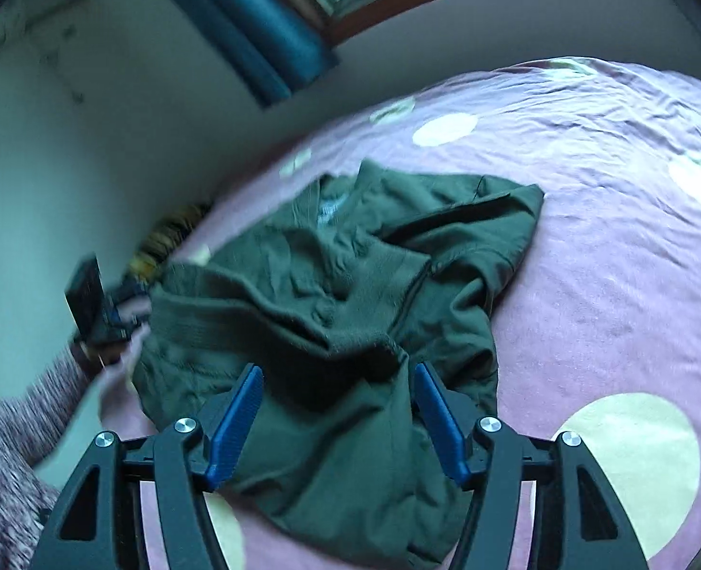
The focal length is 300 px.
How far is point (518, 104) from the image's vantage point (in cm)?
31.4

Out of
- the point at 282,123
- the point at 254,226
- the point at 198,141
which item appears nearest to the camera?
the point at 254,226

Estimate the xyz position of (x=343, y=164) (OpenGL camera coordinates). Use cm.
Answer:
(-1.1, 21.0, -48.4)

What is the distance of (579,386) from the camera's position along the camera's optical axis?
4.46 inches

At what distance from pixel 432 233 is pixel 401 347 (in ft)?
0.307

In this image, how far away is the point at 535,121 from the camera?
274 millimetres

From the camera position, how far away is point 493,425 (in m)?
0.069

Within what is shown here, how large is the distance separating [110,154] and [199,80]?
1.609 feet

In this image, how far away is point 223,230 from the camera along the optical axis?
0.649 metres

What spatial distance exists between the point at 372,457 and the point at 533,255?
170 millimetres

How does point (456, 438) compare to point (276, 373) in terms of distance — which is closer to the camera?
point (456, 438)

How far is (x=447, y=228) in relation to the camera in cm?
21.1

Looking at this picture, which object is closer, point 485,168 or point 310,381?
point 310,381

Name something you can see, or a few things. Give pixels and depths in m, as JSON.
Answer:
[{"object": "patterned cloth", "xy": [166, 242], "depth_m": 0.813}]

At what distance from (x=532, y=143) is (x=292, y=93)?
25.43 inches

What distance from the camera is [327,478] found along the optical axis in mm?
143

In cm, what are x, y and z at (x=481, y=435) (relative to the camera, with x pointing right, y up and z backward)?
(3.6, -4.0, -6.7)

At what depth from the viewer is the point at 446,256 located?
0.196 m
